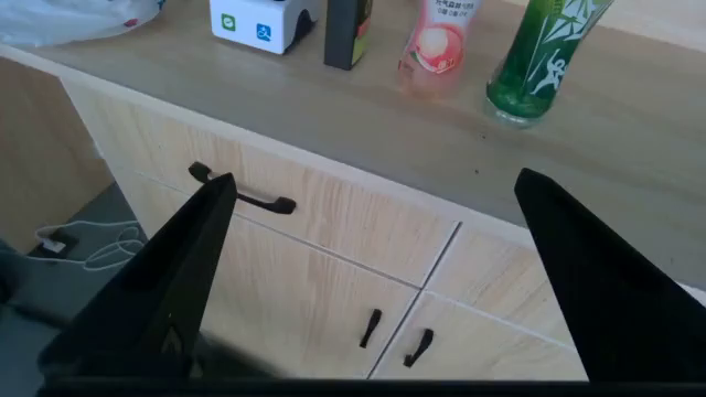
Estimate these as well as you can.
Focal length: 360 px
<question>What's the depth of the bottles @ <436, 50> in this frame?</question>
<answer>34.9 cm</answer>
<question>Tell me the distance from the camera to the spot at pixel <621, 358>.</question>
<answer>7.7 cm</answer>
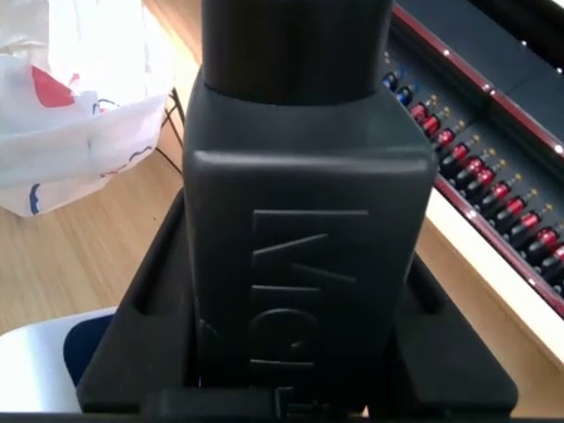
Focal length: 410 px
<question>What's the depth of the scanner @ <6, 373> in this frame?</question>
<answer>8.9 cm</answer>
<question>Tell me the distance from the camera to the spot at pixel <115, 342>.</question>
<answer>7.1 cm</answer>
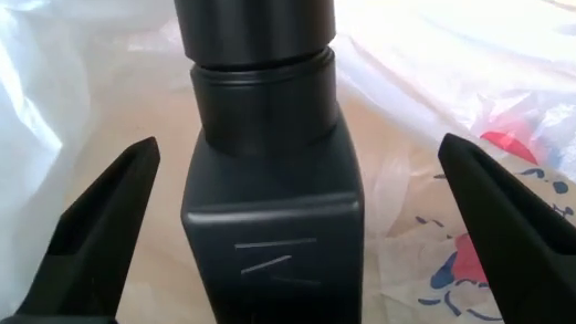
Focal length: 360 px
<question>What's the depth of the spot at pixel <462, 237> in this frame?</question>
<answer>18.2 cm</answer>
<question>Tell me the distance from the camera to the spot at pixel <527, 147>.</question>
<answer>15.6 cm</answer>
